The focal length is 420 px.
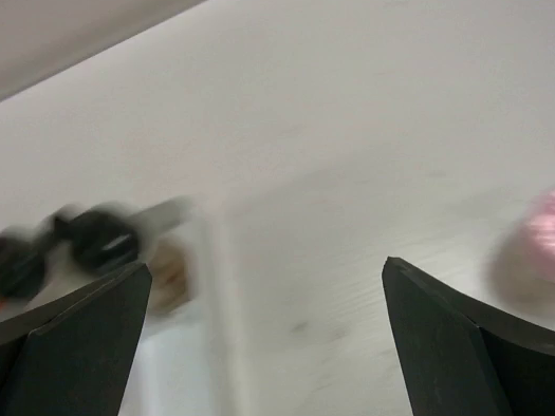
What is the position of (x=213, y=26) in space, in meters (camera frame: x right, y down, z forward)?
(-0.079, -0.223, 0.513)

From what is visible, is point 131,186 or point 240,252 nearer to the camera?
point 240,252

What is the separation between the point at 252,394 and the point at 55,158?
37.7 cm

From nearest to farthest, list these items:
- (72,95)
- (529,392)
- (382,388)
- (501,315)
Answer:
1. (529,392)
2. (501,315)
3. (382,388)
4. (72,95)

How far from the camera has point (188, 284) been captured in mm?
358

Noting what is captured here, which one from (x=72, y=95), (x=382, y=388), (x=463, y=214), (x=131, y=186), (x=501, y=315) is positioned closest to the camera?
(x=501, y=315)

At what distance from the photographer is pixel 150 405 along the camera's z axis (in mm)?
348

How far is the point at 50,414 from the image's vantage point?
8.5cm

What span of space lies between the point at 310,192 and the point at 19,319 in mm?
305

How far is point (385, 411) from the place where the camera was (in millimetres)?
296

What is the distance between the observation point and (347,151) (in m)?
0.388

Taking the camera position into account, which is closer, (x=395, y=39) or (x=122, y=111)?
(x=395, y=39)

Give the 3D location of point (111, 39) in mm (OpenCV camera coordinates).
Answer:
(-228, -231, 571)

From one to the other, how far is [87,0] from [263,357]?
1.673ft

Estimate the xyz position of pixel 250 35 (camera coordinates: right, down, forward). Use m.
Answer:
(-0.032, -0.202, 0.488)

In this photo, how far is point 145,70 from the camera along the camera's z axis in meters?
0.522

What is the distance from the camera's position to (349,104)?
1.338 feet

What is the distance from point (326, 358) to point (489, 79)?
0.284 m

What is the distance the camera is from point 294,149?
407 millimetres

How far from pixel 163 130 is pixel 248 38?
0.146m

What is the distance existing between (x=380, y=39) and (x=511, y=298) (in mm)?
279

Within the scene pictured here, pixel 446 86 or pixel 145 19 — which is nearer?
pixel 446 86

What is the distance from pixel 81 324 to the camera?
9.9 centimetres
